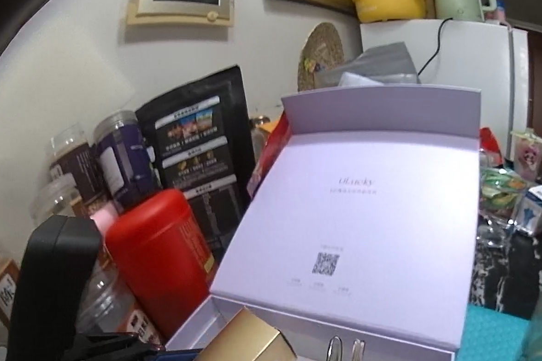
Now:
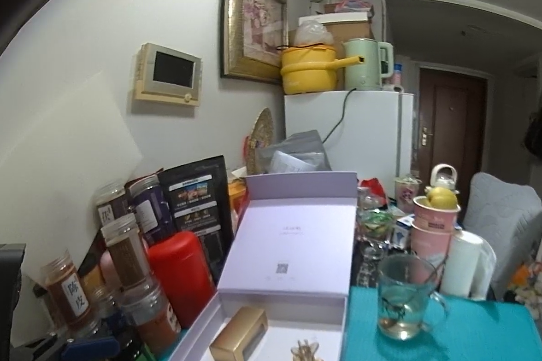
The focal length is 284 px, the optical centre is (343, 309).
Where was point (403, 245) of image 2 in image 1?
[532, 230]
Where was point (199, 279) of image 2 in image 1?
[182, 270]
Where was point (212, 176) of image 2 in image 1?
[221, 98]
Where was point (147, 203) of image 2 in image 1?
[109, 151]
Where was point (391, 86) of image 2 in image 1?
[496, 21]
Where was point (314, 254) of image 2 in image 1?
[396, 240]
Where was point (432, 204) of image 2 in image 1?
out of view
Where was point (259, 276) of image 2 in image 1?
[280, 275]
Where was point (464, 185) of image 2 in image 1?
out of view
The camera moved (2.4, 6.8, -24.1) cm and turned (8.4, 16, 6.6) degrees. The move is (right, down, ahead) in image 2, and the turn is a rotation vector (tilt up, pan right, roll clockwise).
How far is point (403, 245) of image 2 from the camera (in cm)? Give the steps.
In image 1: (532, 230)
Lens distortion: too large to triangulate
Estimated depth ~ 69.8 cm
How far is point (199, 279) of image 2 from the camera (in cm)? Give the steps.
In image 1: (182, 270)
Lens distortion: too large to triangulate
Estimated depth ~ 43.0 cm
